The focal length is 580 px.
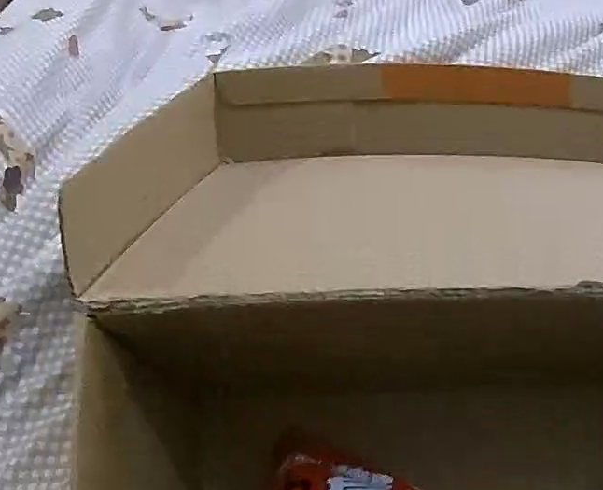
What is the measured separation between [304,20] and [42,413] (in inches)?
16.80

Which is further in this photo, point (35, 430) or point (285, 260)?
point (35, 430)

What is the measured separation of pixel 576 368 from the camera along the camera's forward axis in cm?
18.5

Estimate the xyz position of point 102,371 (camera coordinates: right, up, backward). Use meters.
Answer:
(-0.051, -0.029, -0.136)

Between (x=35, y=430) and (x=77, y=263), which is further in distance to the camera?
(x=35, y=430)

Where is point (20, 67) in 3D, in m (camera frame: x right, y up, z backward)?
(-0.236, 0.156, -0.425)

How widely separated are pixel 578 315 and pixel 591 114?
18.8cm

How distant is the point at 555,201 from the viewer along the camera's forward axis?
19.7 centimetres

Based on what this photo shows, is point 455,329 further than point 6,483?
No

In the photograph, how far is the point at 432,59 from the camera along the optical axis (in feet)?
1.443

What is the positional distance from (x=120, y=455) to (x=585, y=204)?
17.5 centimetres

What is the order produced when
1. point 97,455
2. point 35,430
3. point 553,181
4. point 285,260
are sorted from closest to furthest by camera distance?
point 97,455 → point 285,260 → point 553,181 → point 35,430

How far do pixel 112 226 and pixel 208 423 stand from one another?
9.4 cm

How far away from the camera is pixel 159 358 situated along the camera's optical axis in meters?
0.165

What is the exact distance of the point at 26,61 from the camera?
43.4 centimetres

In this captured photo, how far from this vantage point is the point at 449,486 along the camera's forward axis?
0.198 meters

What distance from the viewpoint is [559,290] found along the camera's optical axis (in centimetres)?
12.4

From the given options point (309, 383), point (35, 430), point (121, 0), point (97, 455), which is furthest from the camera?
point (121, 0)

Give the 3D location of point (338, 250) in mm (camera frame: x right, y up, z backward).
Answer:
(10, -1, -154)

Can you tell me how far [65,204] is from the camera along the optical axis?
13.7 cm

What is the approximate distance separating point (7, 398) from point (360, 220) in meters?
0.219

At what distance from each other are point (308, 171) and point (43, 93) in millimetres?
280

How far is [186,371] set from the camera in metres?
0.180
